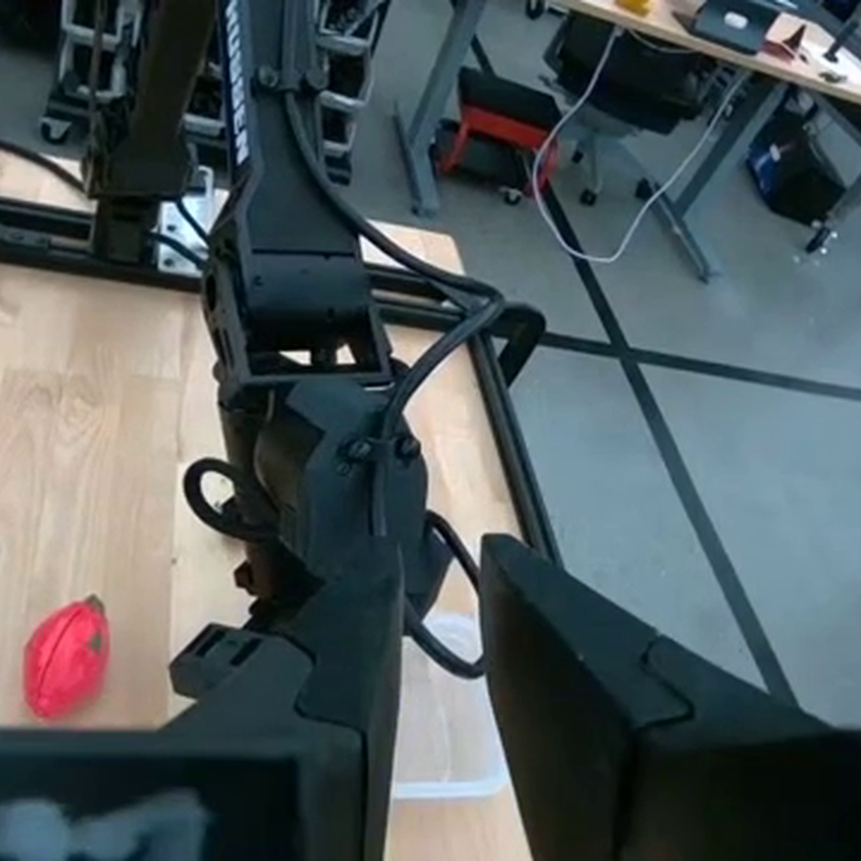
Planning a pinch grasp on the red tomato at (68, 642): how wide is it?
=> That'd be about 4.6 centimetres.
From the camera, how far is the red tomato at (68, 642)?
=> Its depth is about 46.1 centimetres.
